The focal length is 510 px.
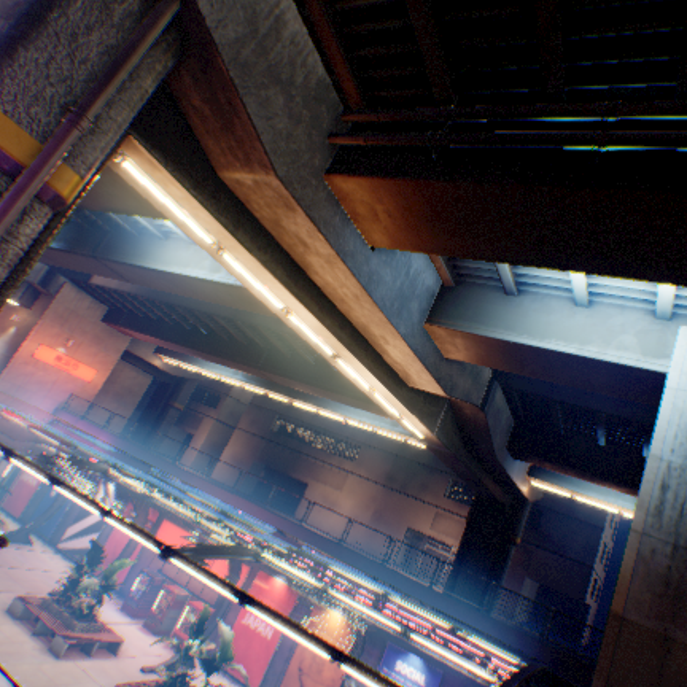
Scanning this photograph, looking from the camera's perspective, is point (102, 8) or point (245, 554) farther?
point (245, 554)

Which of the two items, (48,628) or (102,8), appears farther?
(48,628)

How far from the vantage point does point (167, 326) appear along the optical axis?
36.7m

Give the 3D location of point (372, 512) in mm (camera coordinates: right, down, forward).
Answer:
(2931, 15443, 46090)

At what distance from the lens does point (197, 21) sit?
695 cm

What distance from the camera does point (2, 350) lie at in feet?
123

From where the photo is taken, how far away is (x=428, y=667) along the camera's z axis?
1995 centimetres

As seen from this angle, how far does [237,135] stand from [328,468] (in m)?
45.3

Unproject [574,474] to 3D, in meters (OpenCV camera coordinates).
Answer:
(10.29, 5.82, 21.30)

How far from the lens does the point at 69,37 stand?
6.24 metres

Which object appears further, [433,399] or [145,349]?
[145,349]

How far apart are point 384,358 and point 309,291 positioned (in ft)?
13.3

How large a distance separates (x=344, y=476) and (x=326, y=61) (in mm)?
44165

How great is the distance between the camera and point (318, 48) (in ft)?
29.5

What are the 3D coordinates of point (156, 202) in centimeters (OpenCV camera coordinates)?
(-334, -257, 990)

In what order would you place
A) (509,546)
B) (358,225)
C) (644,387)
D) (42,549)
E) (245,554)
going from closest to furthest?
(358,225)
(644,387)
(245,554)
(509,546)
(42,549)

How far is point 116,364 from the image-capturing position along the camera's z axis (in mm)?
45340

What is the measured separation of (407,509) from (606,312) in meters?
36.9

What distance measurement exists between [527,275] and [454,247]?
362 centimetres

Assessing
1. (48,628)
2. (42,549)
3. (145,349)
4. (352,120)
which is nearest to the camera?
(352,120)

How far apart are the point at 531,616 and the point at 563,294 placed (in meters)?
41.4

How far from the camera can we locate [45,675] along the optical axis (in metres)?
18.5

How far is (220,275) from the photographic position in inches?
716
